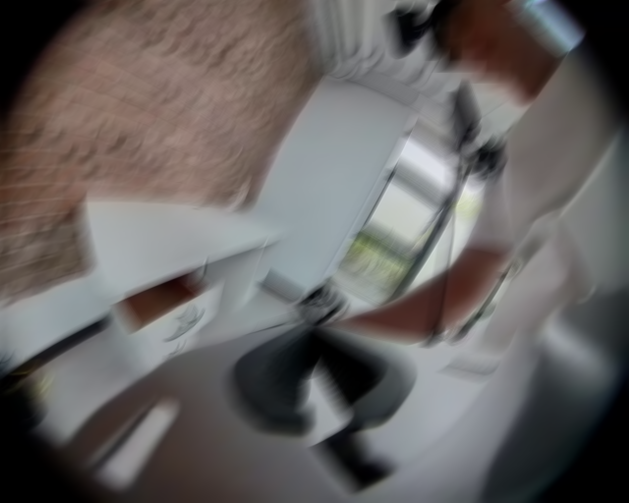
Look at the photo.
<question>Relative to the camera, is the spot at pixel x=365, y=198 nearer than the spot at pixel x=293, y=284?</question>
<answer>yes</answer>
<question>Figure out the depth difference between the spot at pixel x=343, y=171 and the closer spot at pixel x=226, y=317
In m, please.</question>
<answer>~0.34 metres</answer>
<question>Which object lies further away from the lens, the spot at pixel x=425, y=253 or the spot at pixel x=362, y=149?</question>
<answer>the spot at pixel x=425, y=253</answer>
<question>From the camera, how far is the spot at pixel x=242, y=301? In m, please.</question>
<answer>~1.17 metres</answer>
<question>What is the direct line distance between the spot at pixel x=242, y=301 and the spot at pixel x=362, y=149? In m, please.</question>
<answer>~1.85 metres</answer>
